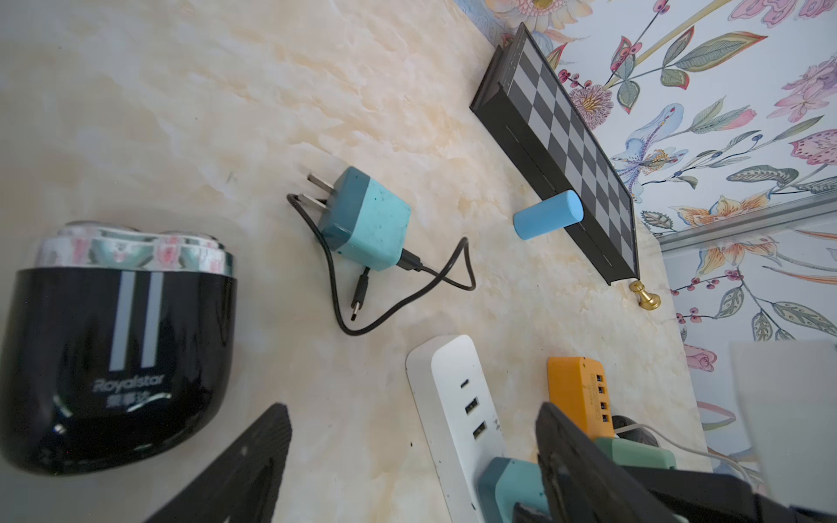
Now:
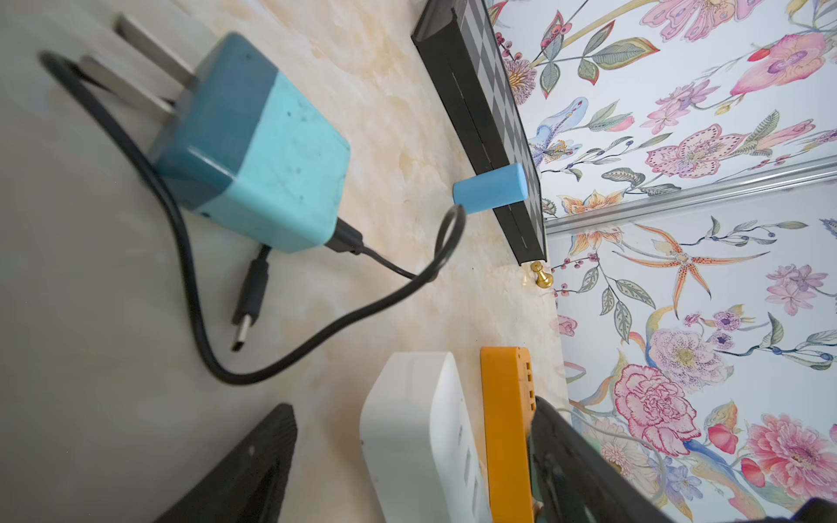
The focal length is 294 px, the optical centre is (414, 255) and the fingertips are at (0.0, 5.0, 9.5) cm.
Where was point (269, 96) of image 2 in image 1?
[366, 192]
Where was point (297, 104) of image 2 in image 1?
[379, 192]
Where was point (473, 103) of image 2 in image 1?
[528, 144]
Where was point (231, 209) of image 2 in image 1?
[350, 249]
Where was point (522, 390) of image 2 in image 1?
[588, 398]
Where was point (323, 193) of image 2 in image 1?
[393, 237]
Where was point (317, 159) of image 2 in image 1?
[390, 219]
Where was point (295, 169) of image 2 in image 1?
[378, 226]
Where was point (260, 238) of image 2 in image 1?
[364, 263]
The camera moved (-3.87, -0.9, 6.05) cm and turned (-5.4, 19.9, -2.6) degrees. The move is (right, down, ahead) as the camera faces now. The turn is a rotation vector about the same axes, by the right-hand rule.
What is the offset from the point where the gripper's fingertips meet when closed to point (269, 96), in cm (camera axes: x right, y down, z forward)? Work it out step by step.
Same point in image 1: (366, 192)
Lens distortion: small
With the camera's turn undone = (366, 192) rotated by (5.4, -19.9, 2.6) degrees = (251, 147)
Disparity in y = 147 - 96 = 51 px
Pixels from centre = 147 - 255 = -108 px
Depth = (focal length * move down - pixels from centre * move ahead) / disparity = (294 * (-0.9) - (-108) * 6.05) / 51 = (-264.6 - (-653.4)) / 51 = 388.8 / 51 = 7.6 cm
Right of the camera ≈ -3.8 cm
Down from the camera ≈ -3.9 cm
From the fingertips = (right, down, depth) - fingertips = (-3.8, -3.9, 7.6) - (0.0, 5.0, 9.5) = (-3.8, -8.9, -1.9) cm
Would closing now pinch that exact spot? no
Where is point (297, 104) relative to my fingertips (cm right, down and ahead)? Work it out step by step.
Same point in image 1: (379, 192)
Lens distortion: small
With the camera's turn undone = (379, 192) rotated by (5.4, -19.9, 2.6) degrees = (268, 149)
Disparity in y = 149 - 104 = 45 px
Pixels from centre = 149 - 255 = -106 px
Depth = (focal length * move down - pixels from centre * move ahead) / disparity = (294 * (-0.9) - (-106) * 6.05) / 45 = (-264.6 - (-641.3)) / 45 = 376.7 / 45 = 8.4 cm
Right of the camera ≈ -3.3 cm
Down from the camera ≈ -4.0 cm
From the fingertips = (right, down, depth) - fingertips = (-3.3, -4.0, 8.4) - (0.0, 5.0, 9.5) = (-3.3, -9.0, -1.1) cm
Would closing now pinch that exact spot? no
